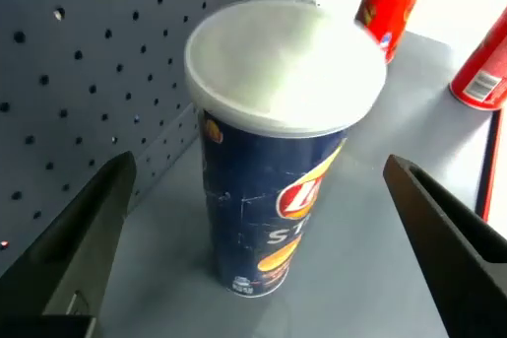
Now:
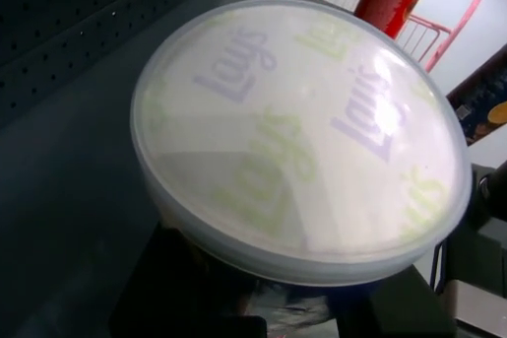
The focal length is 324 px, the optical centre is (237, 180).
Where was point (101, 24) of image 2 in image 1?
hidden
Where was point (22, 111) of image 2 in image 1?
[144, 198]
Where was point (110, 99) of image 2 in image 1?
hidden
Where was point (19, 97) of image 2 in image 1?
[143, 185]
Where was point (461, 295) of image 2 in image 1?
out of view
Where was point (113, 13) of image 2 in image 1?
hidden
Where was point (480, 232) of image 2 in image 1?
out of view
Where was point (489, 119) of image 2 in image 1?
out of view
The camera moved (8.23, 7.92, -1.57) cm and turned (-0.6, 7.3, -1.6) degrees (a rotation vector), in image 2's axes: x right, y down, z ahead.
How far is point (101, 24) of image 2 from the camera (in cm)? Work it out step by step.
Match in image 1: hidden, so can't triangulate
Depth ≈ 36.8 cm
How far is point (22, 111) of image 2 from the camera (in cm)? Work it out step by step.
Match in image 1: (144, 198)
Lens distortion: small
With the camera's turn undone = (144, 198) rotated by (0.6, -7.3, 1.6) degrees = (97, 192)
Shift in y = 192 − 111 = 81 px
Pixels from centre = 192 − 180 = 12 px
Depth = (focal length × move down − pixels from centre × move ahead) / shift = (324 × 7.92 − 12 × (-1.57)) / 81 = (2566.08 − (-18.84)) / 81 = 2584.92 / 81 = 31.9 cm
